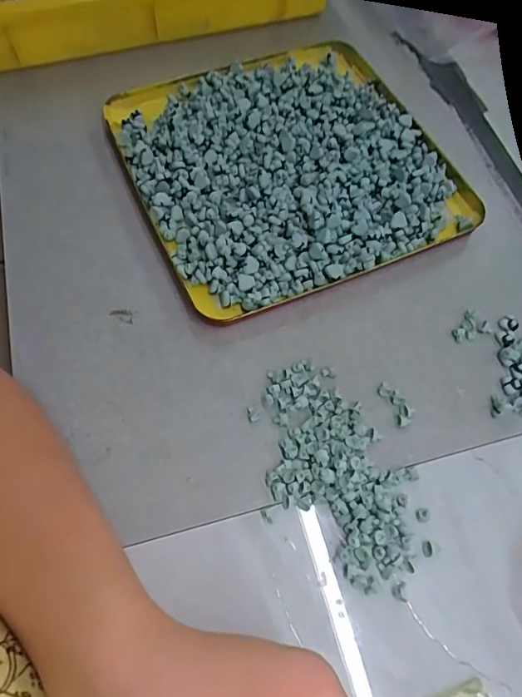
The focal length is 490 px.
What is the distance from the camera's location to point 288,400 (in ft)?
1.026

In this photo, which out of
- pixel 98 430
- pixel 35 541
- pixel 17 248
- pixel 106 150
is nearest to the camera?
pixel 35 541

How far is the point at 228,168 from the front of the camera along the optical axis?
380 millimetres

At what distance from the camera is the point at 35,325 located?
0.332 m

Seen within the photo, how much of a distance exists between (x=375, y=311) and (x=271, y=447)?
0.125 meters

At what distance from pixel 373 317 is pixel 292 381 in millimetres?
79

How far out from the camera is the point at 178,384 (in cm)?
32.3

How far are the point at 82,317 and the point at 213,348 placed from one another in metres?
0.093

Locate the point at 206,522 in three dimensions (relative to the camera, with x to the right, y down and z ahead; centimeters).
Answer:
(-3.2, 10.1, 28.5)

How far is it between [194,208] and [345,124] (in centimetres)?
14.5

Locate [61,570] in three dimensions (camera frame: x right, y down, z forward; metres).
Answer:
(-0.079, 0.088, 0.195)

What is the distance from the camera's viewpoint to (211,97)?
41.0 centimetres

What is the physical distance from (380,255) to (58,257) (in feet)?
0.766

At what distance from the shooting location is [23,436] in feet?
0.806

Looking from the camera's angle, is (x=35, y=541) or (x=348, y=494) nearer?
(x=35, y=541)

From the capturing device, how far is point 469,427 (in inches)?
12.39

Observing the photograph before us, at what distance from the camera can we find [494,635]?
26.5cm

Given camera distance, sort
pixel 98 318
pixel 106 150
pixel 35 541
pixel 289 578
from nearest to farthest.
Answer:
pixel 35 541 < pixel 289 578 < pixel 98 318 < pixel 106 150

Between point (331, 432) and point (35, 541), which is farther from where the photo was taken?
point (331, 432)

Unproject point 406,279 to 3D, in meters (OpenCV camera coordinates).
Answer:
(0.108, -0.051, 0.367)

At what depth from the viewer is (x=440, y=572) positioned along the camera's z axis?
0.277 m

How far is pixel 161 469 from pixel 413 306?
208 mm

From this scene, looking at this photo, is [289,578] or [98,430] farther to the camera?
[98,430]
